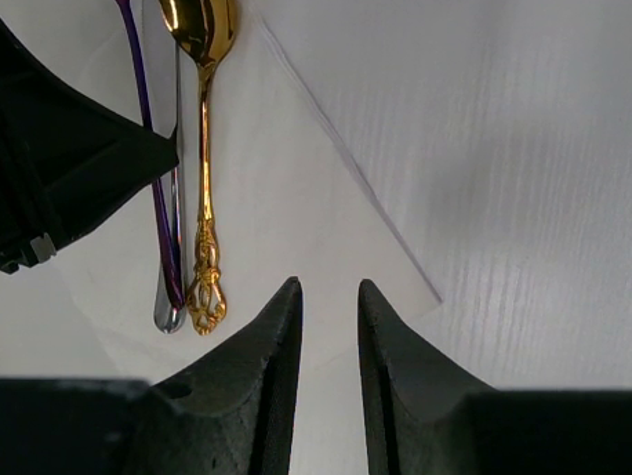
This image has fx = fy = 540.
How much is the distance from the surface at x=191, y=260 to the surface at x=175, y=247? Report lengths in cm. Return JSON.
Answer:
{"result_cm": 1.1}
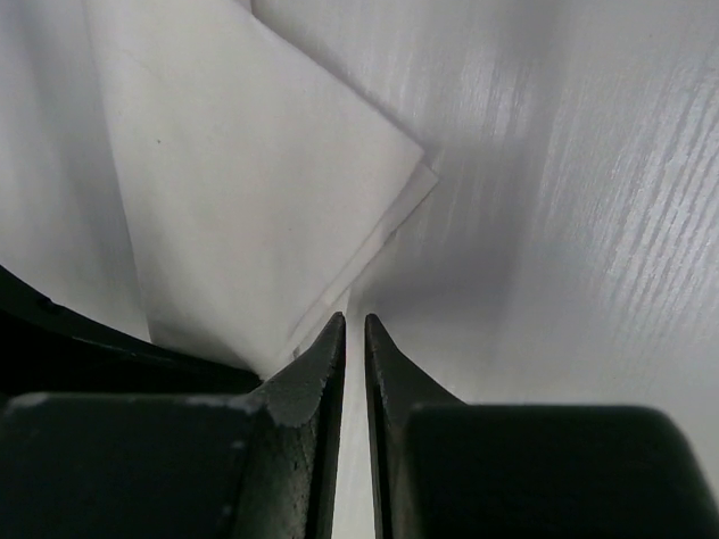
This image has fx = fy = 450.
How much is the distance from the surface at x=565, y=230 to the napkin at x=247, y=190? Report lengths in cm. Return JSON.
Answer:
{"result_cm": 10.2}
